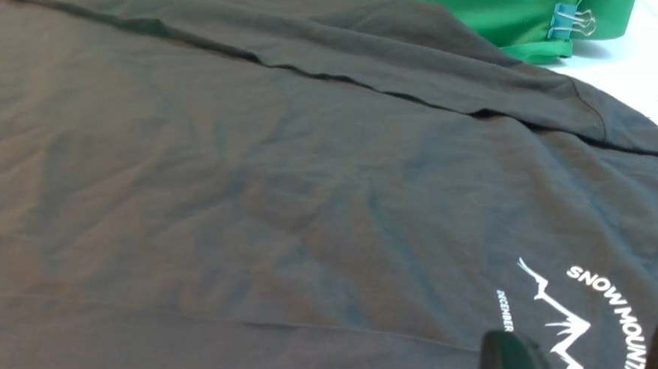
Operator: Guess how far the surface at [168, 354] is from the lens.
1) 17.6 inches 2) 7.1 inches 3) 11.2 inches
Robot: 3)
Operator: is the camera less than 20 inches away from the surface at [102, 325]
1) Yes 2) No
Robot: 1)
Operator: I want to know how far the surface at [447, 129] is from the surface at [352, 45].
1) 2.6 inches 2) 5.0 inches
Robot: 2)
